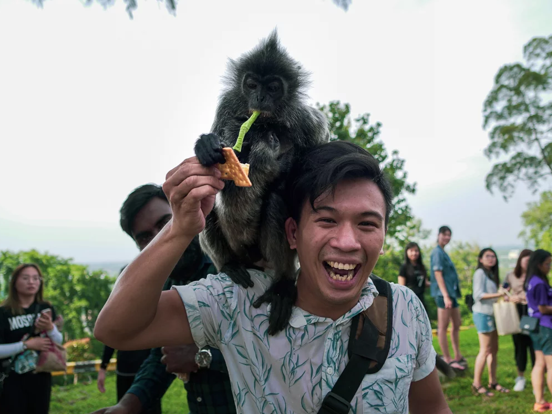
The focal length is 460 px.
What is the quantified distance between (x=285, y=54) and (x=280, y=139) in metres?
0.62

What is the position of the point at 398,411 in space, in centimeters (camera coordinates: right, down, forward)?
(40, 66, 148)

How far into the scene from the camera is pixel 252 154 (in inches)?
100

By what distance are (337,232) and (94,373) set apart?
27.9ft

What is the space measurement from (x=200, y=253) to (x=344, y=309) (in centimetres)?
128

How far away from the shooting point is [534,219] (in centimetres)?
2856

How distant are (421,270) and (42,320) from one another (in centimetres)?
506

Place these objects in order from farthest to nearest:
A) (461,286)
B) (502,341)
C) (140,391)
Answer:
(461,286)
(502,341)
(140,391)

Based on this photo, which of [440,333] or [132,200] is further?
[440,333]

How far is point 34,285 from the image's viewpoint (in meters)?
4.91

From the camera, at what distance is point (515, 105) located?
19.8 meters

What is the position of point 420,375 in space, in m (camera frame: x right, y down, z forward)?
(0.52, 0.61, 1.64)

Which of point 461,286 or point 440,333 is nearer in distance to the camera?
point 440,333

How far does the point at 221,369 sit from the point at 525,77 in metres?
21.2

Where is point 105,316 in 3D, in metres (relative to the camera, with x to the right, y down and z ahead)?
(-0.50, 0.32, 1.38)

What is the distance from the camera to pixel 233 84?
3.14 metres

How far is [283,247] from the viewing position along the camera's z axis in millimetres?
2379

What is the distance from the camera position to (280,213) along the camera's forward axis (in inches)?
96.6

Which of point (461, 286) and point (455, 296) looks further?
point (461, 286)

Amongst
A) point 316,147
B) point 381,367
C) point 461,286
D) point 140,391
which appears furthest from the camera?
point 461,286

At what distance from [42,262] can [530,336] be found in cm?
964

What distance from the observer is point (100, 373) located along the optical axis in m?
4.43

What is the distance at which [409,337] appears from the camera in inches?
62.5
